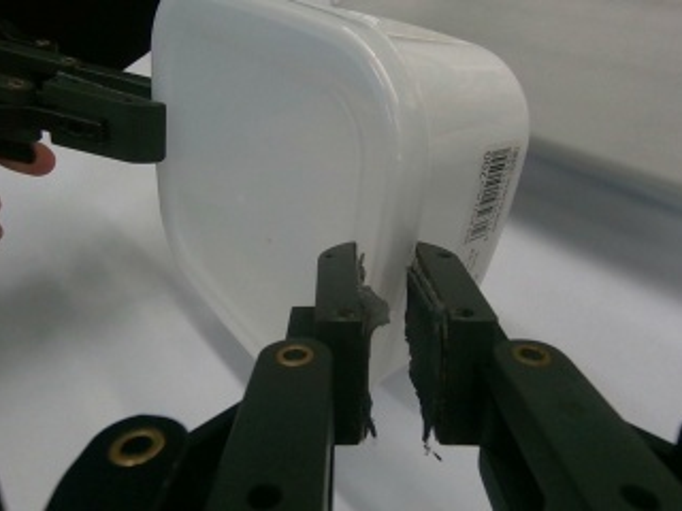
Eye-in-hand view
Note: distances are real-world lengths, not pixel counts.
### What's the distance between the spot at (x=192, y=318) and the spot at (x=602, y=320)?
Looks like 19.5 centimeters.

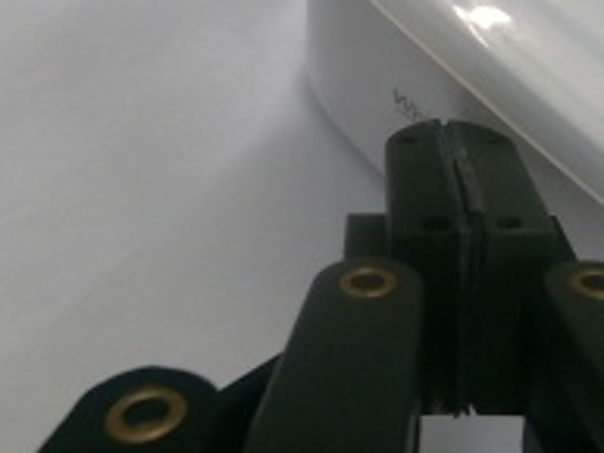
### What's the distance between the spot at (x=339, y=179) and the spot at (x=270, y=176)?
Looks like 1.5 centimeters.

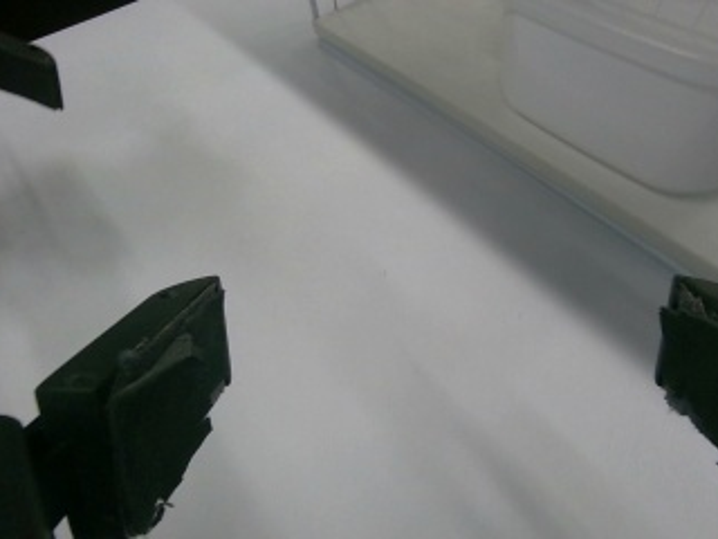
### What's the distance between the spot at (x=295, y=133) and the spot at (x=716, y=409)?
Looks like 24.9 centimeters.

